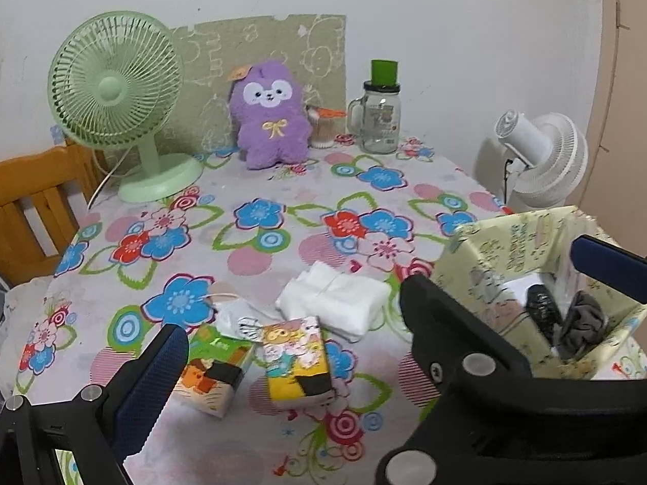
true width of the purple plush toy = 13.3 centimetres
